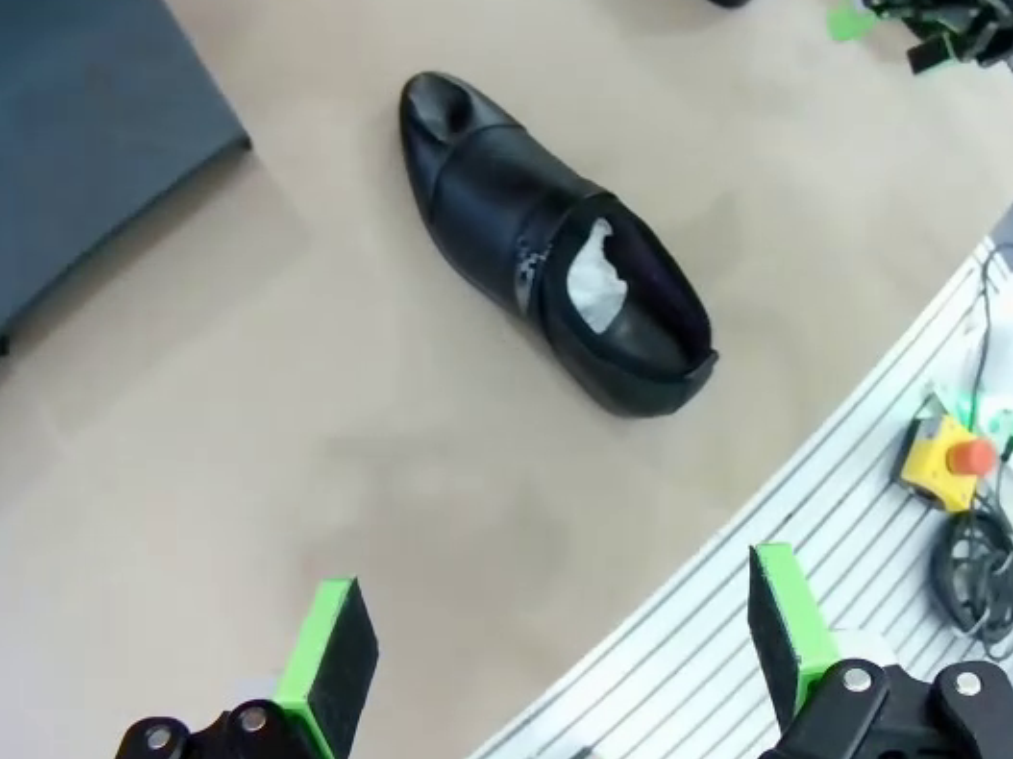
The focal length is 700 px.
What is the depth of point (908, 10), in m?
0.340
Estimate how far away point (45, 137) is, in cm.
32.4
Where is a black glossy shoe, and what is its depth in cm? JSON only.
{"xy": [510, 216], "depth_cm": 39.9}
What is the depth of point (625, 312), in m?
0.417
